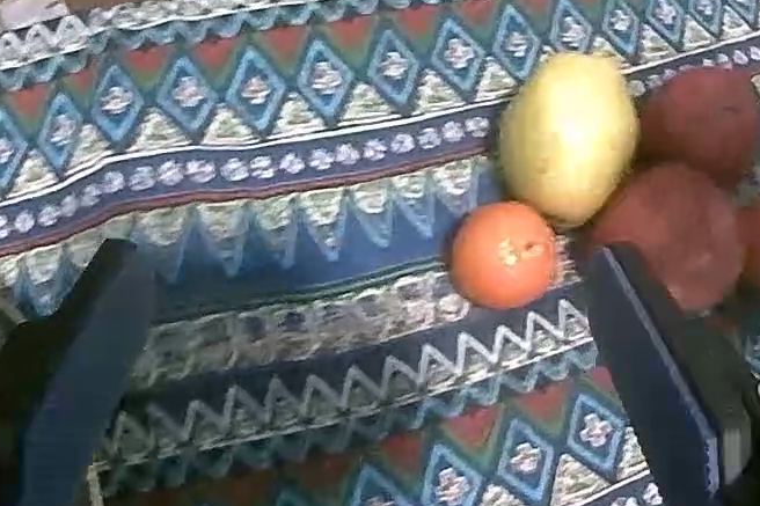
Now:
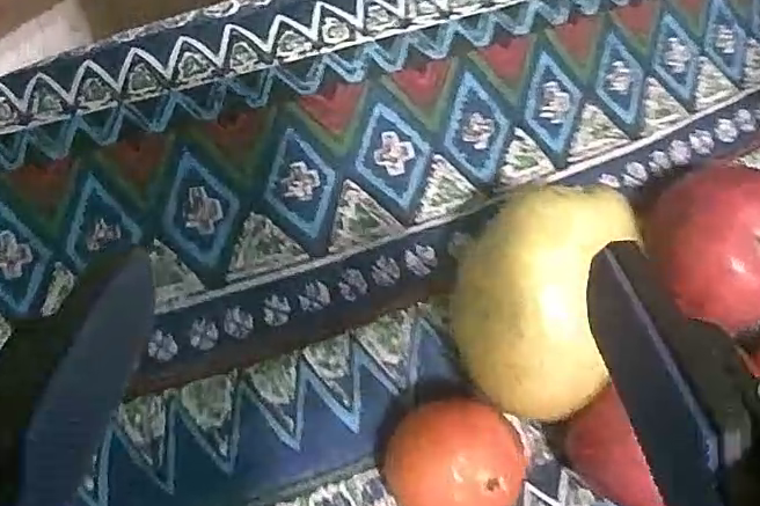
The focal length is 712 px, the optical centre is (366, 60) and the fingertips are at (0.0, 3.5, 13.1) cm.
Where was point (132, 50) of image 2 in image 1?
out of view
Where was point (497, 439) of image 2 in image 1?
[536, 227]
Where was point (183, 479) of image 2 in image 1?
[298, 259]
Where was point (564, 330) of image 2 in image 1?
[583, 153]
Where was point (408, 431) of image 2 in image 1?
[468, 228]
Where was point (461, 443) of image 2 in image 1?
[508, 228]
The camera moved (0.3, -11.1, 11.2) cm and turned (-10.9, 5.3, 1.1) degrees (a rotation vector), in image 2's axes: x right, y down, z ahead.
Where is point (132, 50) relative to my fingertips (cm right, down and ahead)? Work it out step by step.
Same point in image 1: out of view, so can't triangulate
Estimated depth ~ 24.8 cm
Right of the camera ~ -8.4 cm
Down from the camera ~ -0.4 cm
From the fingertips = (right, down, depth) - fingertips = (-8.4, -0.4, 24.8) - (0.0, 3.5, 13.1) = (-8.4, -3.9, 11.7) cm
Would closing now pinch that exact spot? no
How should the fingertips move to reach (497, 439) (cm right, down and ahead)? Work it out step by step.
Same point in image 1: (536, 227)
Lens distortion: too large to triangulate
Estimated depth ~ 20.1 cm
Right of the camera ~ 4.2 cm
Down from the camera ~ 12.1 cm
From the fingertips = (right, down, depth) - fingertips = (4.2, 12.1, 20.1) - (0.0, 3.5, 13.1) = (4.2, 8.6, 7.0) cm
Would closing now pinch that exact spot? no
